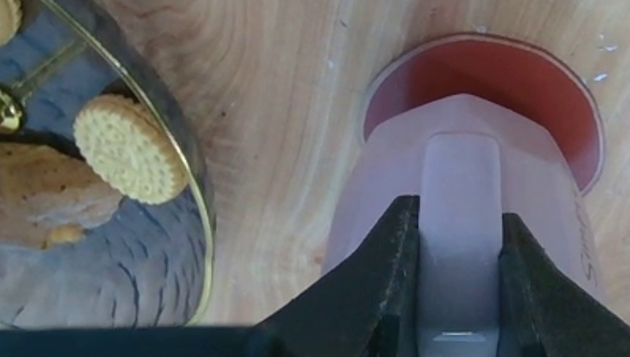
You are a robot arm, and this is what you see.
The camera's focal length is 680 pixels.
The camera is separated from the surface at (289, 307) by 3.5 in.
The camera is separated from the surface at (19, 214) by 13.0 in.
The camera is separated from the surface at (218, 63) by 10.3 in.
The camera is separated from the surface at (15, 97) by 12.3 in.
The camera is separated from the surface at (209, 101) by 10.9 in.
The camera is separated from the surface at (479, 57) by 8.2 in.
